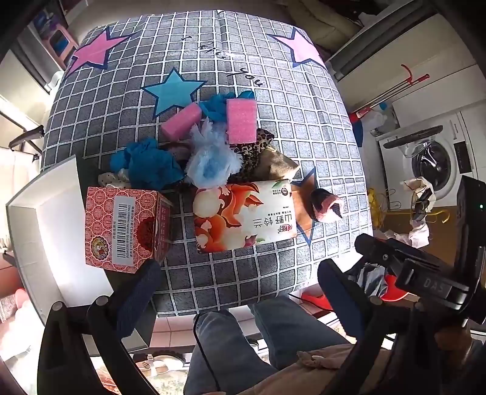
### When the red patterned carton at (124,228) is moved to the orange-and-white soft tissue pack, does it go right or left in the photo?
a) left
b) right
b

### Does the orange-and-white soft tissue pack measure less than 210 mm in width?
a) No
b) Yes
b

### Does sliding the orange-and-white soft tissue pack across to the red patterned carton at (124,228) bring it closer to the camera or take it farther from the camera?
a) closer
b) farther
a

